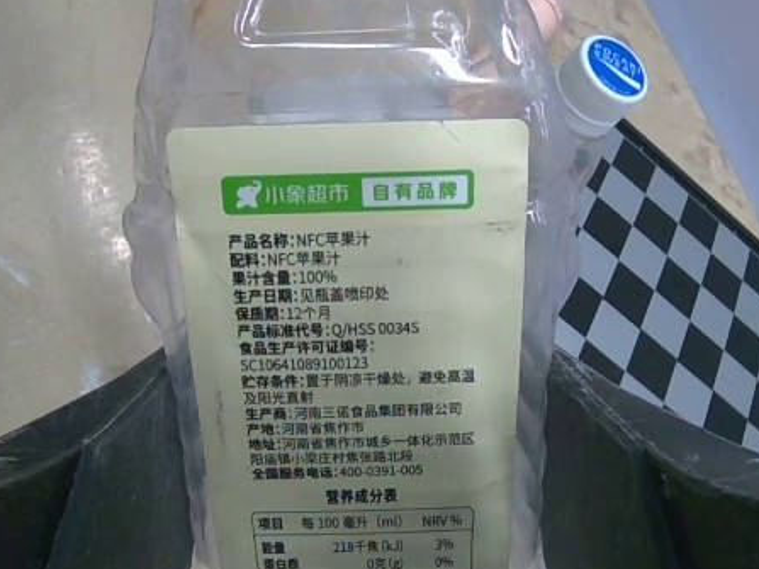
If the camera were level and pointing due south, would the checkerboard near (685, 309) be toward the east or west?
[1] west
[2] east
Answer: [1]
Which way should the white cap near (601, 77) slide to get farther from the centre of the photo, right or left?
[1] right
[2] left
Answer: [1]
